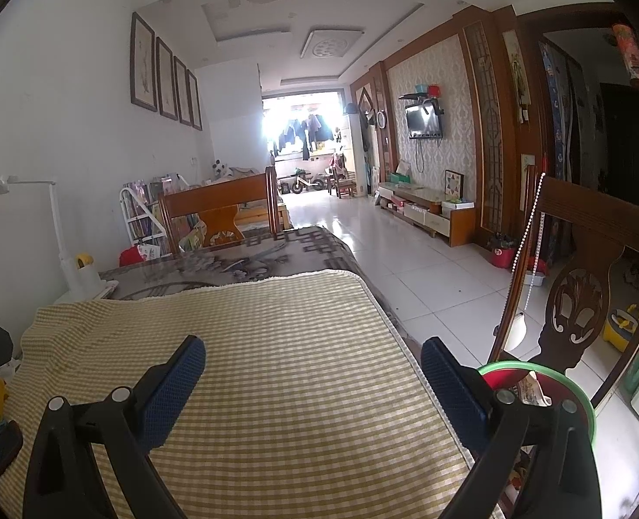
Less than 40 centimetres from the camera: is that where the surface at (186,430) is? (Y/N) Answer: Y
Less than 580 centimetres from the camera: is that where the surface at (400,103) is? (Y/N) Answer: Y
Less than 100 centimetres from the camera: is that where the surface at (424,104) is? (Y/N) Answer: N
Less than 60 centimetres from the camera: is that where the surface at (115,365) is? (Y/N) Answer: Y
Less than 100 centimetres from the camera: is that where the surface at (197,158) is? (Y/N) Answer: N
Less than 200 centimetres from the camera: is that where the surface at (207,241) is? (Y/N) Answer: Y
